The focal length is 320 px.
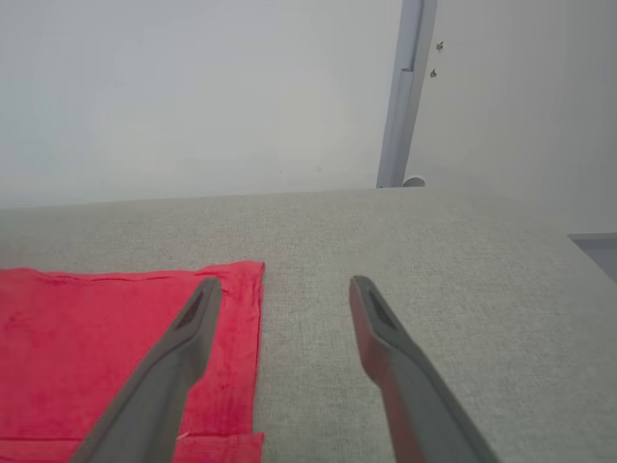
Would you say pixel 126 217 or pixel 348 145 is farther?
pixel 348 145

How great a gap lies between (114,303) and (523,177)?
0.729 meters

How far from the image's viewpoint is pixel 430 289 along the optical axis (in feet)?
0.855

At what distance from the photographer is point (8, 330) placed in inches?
8.01

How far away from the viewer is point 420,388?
0.069 metres

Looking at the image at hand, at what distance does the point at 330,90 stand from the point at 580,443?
1.589 feet

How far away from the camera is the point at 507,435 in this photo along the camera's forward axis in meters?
0.176

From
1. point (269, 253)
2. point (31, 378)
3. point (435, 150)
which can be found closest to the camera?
point (31, 378)

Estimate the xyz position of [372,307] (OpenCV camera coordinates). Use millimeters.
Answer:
(18, 22, 93)

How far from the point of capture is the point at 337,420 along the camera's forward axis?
180mm

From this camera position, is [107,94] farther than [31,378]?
Yes

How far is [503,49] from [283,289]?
517 millimetres

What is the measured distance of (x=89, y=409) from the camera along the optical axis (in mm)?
170

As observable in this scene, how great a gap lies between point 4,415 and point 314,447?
0.602ft

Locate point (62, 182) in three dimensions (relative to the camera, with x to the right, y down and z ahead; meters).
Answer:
(-0.445, -0.089, 0.524)

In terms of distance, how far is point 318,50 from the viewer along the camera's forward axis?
1.527 ft

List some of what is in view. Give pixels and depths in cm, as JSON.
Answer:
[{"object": "upright grey post", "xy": [404, 97], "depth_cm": 52.8}]

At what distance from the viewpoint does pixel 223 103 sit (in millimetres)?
491
